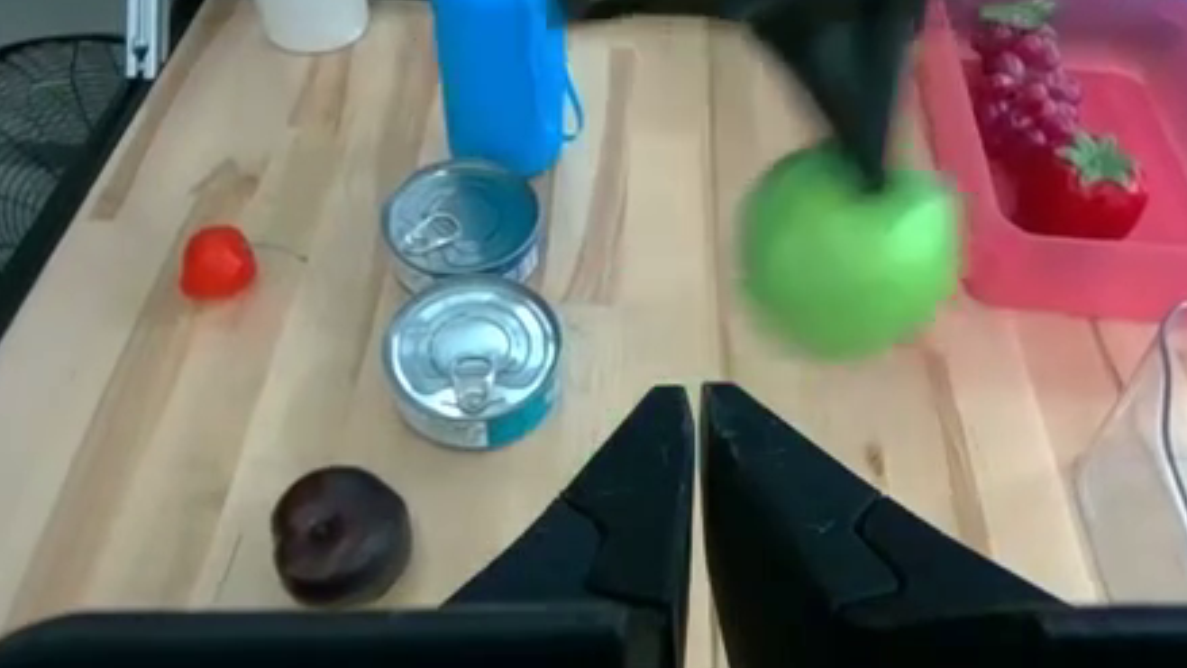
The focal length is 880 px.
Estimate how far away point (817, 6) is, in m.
0.280
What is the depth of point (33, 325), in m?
0.454
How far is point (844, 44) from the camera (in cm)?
28.6
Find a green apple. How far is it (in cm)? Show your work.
Position in the image: (853, 250)
Opposite edges: (742, 252), (958, 252)
Size in the image = 958 - 742 = 216 px
True size ≈ 7.4 cm
Distance from the camera = focal length * true size / size in the image = 880 * 7.4 / 216 = 30.1 cm
